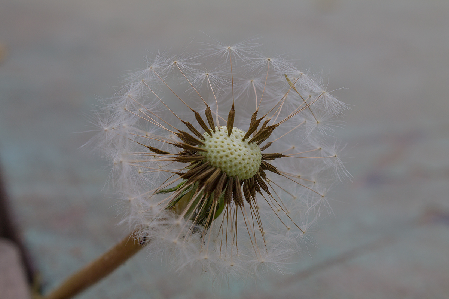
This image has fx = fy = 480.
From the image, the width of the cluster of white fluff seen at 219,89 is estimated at 3.8 centimetres.
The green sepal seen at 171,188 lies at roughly 6.8 centimetres from the camera.
